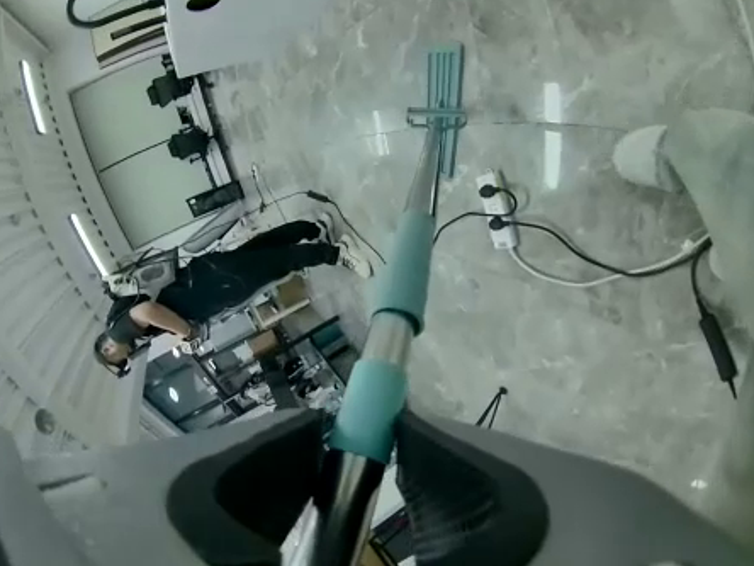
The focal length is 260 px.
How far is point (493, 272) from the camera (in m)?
0.74
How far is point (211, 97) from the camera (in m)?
3.58
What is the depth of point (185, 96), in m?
3.34
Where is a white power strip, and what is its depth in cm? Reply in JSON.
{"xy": [498, 204], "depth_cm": 58.0}
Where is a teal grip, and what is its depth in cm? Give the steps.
Pixel: (374, 403)
Opposite edges: (358, 452), (385, 362)
Apparent size = sqrt((385 - 358)**2 + (452 - 362)**2) = 94 px
Physical size ~ 4.0 cm
Distance = focal length * physical size / apparent size = 260 * 4.0 / 94 = 11.1 cm
